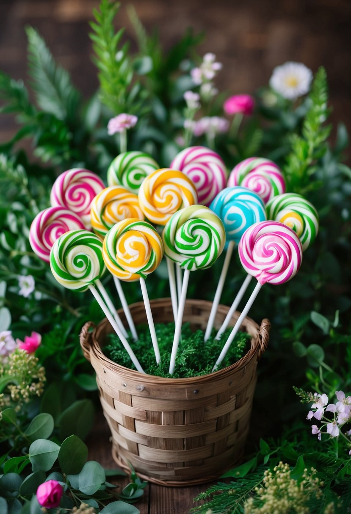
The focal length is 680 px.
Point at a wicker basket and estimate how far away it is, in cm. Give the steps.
Position in the image: (176, 405)
Opposite edges: (122, 311), (214, 477)
Size in pixels = sqrt((214 - 122)^2 + (477 - 311)^2) = 190 px
Actual size: about 15.9 cm
Depth = focal length * actual size / size in pixels = 680 * 15.9 / 190 = 56.9 cm
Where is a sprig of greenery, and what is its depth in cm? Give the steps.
Position in the image: (309, 138)
Opposite edges: (296, 191), (324, 68)
Size in pixels = sqrt((324 - 296)^2 + (191 - 68)^2) = 126 px
Actual size: about 13.3 cm
Depth = focal length * actual size / size in pixels = 680 * 13.3 / 126 = 71.8 cm
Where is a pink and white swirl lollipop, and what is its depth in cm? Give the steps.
Position in the image: (265, 262)
Opposite edges: (213, 370), (283, 224)
Size in pixels = sqrt((283 - 213)^2 + (370 - 224)^2) = 162 px
Actual size: about 13.2 cm
Depth = focal length * actual size / size in pixels = 680 * 13.2 / 162 = 55.4 cm
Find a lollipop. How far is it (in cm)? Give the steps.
Position in the image: (191, 251)
Opposite edges: (169, 371), (199, 205)
Size in pixels = sqrt((199 - 169)^2 + (371 - 205)^2) = 169 px
Actual size: about 13.8 cm
Depth = focal length * actual size / size in pixels = 680 * 13.8 / 169 = 55.5 cm
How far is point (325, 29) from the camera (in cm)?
96.0
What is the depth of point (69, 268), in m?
0.559
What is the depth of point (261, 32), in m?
0.961
